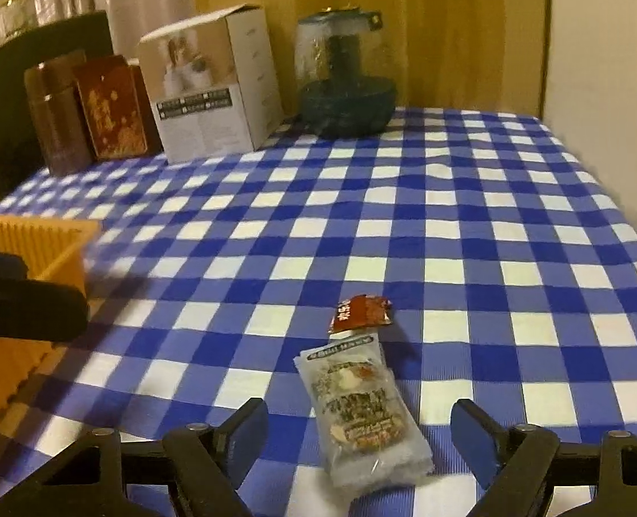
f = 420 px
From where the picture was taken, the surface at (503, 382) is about 20.4 cm away.
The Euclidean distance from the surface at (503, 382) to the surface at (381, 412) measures 7.5 cm.
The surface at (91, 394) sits 23.5 cm from the camera.
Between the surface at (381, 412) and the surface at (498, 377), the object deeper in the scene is the surface at (498, 377).
